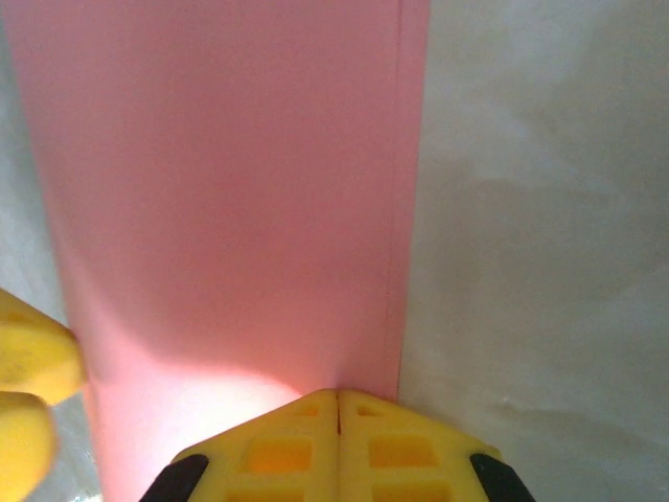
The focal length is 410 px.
What's the z-distance of the surface at (259,469) from the camera? 7.0 cm
Depth of the surface at (210,60) from the viewer? 8.8 cm
Distance between the surface at (210,60) and the surface at (259,469) please 8.2 cm
Depth estimate for the surface at (419,155), please. 7.0 cm
How far back from the lens is the surface at (532,436)? 7.1 cm
camera to the surface at (570,473) distance pls 6.9 cm
Quick one: depth of the surface at (351,437)? 6.9 cm
Depth reading at the surface at (443,169)? 6.8 cm
